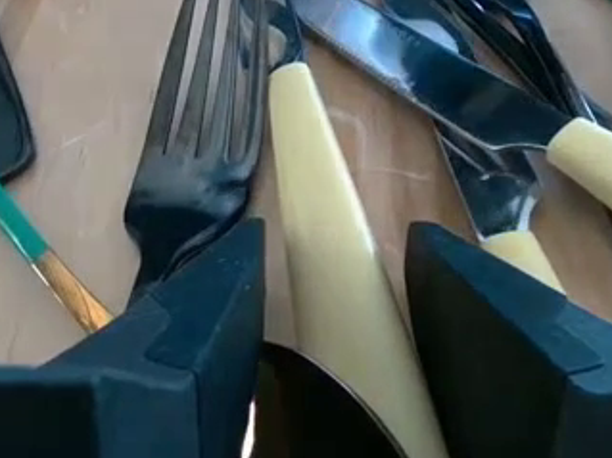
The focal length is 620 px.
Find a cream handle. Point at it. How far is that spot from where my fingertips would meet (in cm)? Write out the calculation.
Where the fingertips would meet: at (337, 256), depth: about 11.0 cm
Cream handle: at (353, 334), depth: about 9.5 cm
Forward = object depth - fingertip depth = 9.5 - 11.0 = -1.5 cm
Right of the fingertips: about 0.1 cm
Down from the fingertips: about 1.0 cm
Total distance = sqrt(forward^2 + right^2 + down^2) = sqrt((-1.5)^2 + 0.1^2 + 1.0^2) = 1.8 cm
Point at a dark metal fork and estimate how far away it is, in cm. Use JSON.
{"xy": [190, 190], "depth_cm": 12.4}
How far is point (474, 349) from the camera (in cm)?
7.7
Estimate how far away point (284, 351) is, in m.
0.095
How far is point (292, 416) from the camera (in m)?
0.089
